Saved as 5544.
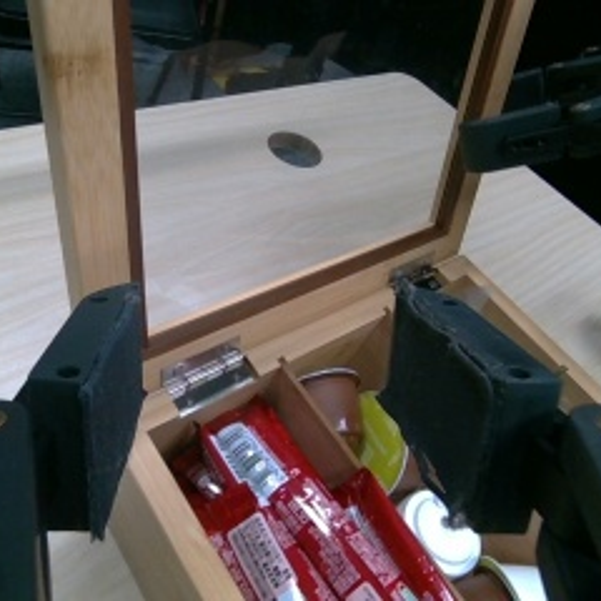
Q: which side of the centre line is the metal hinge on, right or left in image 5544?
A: left
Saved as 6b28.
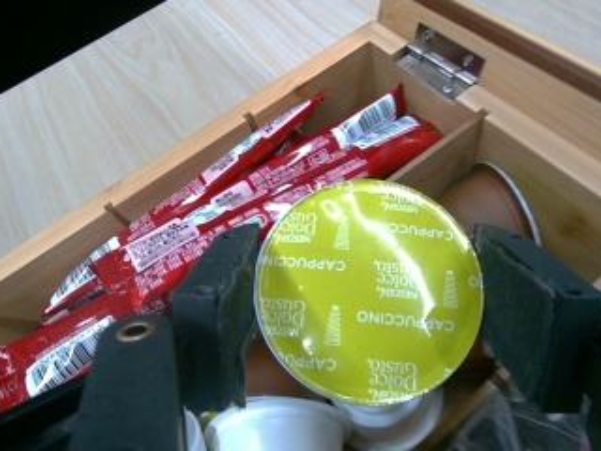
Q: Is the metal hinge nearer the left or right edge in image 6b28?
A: right
